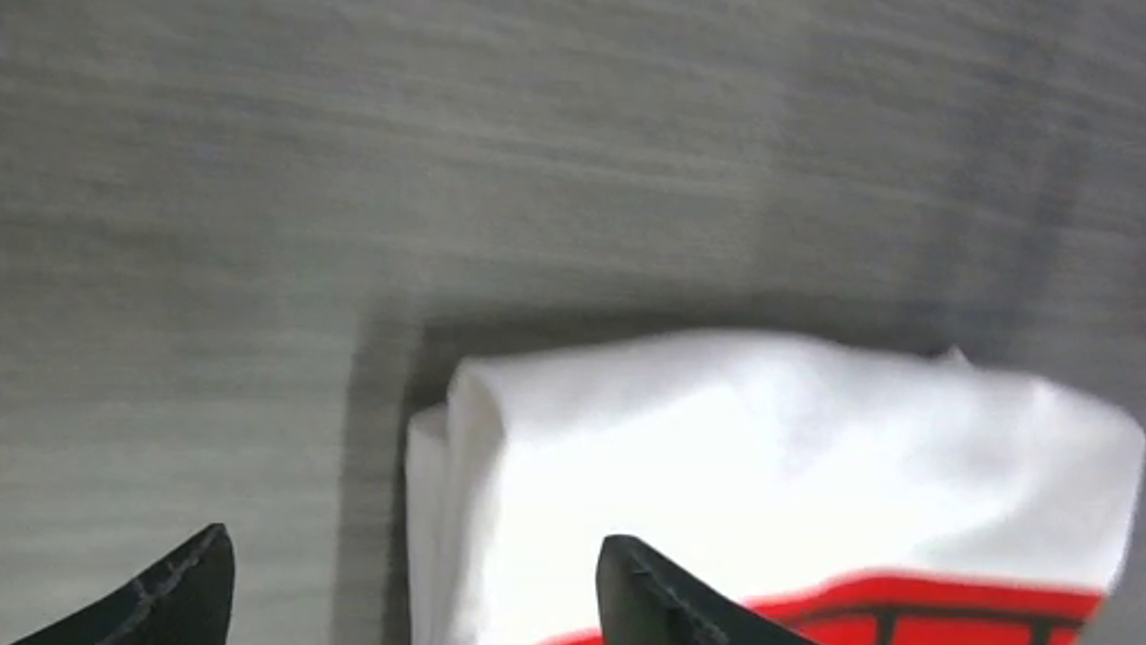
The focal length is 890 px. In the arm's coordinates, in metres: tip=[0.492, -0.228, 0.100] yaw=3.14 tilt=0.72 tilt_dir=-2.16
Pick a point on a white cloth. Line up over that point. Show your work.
White cloth: pixel (797, 467)
Where the gripper would land: (284, 427)
Error right in the picture ≈ 0.136 m
Error up in the picture ≈ -0.019 m
Picture right, in the arm's axes = (cos(yaw), sin(yaw)) = (cos(3.14), sin(3.14)) = (-1.000, 0.002)
Picture up, in the arm's axes = (-sin(yaw), cos(yaw)) = (-0.002, -1.000)
Move = error right · picture right + error up · picture up = 0.136 · (-1.000, 0.002) + (-0.019) · (-0.002, -1.000) = (-0.136, 0.019) m
Goal = tip + move = (0.492, -0.228) + (-0.136, 0.019) = (0.356, -0.209) m
Length of the move = √((-0.136)² + 0.019²) = 0.137 m
Lined up to begin with (within 0.02 m)? 0.137 ≥ 0.02, so no
